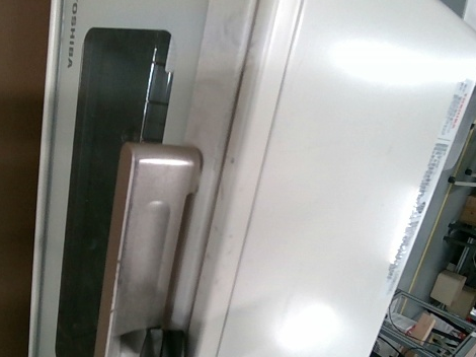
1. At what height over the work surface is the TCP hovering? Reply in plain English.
To bring its tips level with the work surface, the hand must descend 19.9 centimetres.
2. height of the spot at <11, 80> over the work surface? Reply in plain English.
Measured up from the work surface, the spot at <11, 80> is at 0.0 centimetres.
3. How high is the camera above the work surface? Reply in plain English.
The lens's height over the work surface is 29.3 centimetres.
